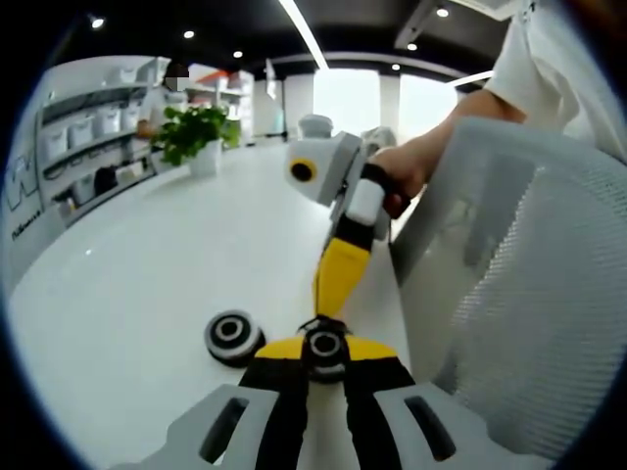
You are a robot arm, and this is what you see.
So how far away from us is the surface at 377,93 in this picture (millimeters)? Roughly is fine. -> 3852 millimetres
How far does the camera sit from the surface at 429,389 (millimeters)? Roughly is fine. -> 50 millimetres
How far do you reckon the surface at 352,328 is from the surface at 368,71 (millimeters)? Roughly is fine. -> 5423 millimetres
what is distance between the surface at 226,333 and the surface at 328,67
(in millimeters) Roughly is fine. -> 5501 millimetres
